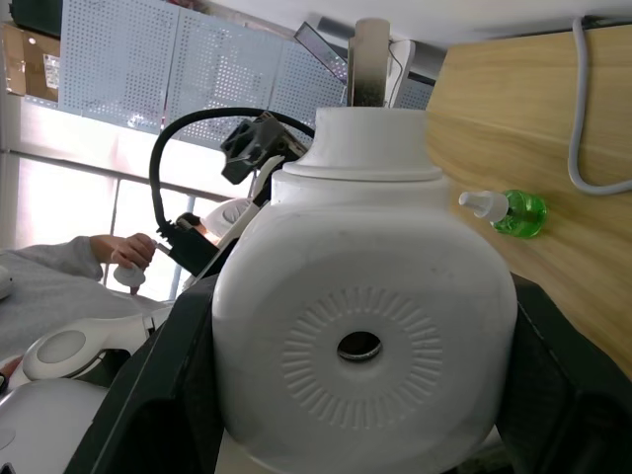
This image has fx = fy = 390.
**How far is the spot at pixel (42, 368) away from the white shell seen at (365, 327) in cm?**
31.9cm.

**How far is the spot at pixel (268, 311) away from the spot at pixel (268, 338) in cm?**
0.5cm.

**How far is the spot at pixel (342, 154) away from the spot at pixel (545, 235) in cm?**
36.3cm.

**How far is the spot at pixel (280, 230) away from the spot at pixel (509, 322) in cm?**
4.5cm.

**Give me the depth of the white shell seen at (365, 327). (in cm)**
7.0cm.

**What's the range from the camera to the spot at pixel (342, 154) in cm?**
7.0cm.

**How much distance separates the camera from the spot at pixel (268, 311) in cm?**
6.6cm.

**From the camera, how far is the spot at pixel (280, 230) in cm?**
6.6cm.

